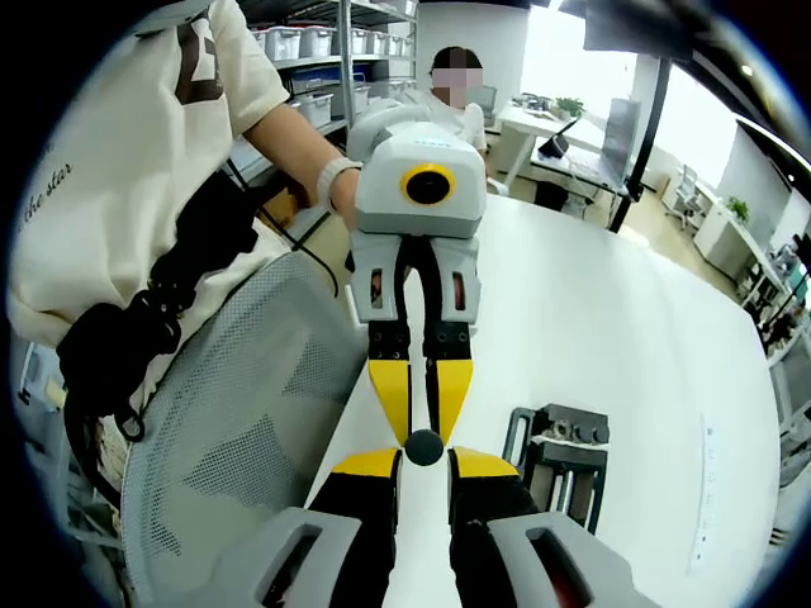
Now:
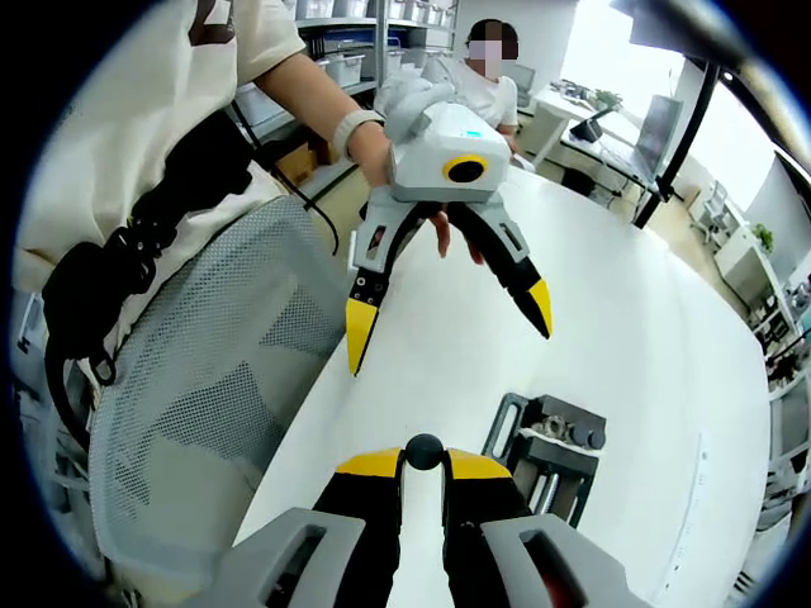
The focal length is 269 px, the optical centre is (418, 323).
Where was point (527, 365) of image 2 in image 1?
[529, 380]
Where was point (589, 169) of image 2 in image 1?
[560, 179]
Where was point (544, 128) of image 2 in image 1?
[512, 146]
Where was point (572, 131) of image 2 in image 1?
[540, 150]
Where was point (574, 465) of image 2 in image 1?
[585, 460]
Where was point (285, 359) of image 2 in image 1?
[306, 407]
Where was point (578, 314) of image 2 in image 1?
[568, 326]
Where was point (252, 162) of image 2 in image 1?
[255, 219]
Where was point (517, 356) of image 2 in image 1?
[519, 374]
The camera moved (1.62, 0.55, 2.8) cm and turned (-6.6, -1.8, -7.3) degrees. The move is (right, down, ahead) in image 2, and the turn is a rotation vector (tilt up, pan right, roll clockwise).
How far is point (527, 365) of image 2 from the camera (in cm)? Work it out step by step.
Match in image 1: (529, 380)
Lens distortion: too large to triangulate
Estimated depth ≈ 28.7 cm
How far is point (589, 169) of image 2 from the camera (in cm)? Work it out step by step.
Match in image 1: (560, 179)
Lens distortion: too large to triangulate
Estimated depth ≈ 207.6 cm
